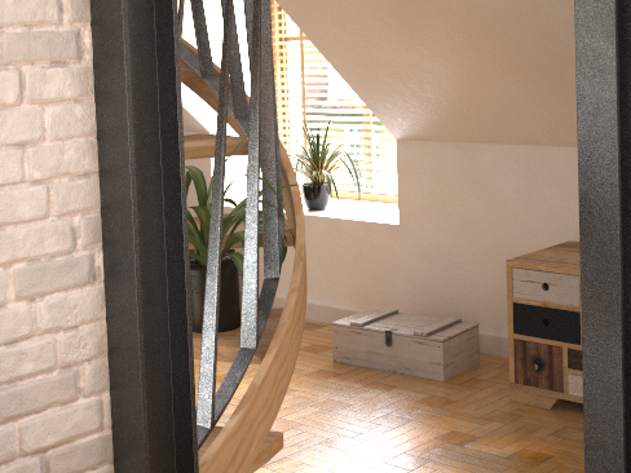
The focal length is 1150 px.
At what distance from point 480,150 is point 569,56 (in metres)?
1.08

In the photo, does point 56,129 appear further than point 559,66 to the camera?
No

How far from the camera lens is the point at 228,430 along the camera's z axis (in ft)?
8.84

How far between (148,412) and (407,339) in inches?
137

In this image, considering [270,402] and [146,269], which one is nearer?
[146,269]

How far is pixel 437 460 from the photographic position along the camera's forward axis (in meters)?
4.60

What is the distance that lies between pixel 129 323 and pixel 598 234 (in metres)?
1.91

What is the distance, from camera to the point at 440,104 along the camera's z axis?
5.68 meters

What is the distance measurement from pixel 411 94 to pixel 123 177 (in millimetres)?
3731

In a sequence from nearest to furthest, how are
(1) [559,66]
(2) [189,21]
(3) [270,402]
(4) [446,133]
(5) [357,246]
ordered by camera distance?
(3) [270,402], (1) [559,66], (4) [446,133], (5) [357,246], (2) [189,21]

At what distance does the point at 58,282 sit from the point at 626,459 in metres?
2.34

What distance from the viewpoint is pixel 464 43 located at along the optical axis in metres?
5.10

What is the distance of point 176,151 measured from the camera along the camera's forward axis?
7.24 feet

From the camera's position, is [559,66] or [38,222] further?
[559,66]

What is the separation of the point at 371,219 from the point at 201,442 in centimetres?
391

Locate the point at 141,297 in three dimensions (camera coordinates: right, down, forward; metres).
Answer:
(-0.33, 0.12, 2.16)

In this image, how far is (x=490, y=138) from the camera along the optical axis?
5797mm

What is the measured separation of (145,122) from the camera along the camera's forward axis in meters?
2.20

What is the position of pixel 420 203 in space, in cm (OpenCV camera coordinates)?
(56, -18, 619)

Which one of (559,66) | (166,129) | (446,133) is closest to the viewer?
(166,129)

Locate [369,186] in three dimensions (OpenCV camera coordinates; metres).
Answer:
(0.31, -0.29, 6.73)

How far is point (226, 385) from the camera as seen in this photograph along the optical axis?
2809 millimetres

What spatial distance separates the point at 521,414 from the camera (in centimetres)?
513
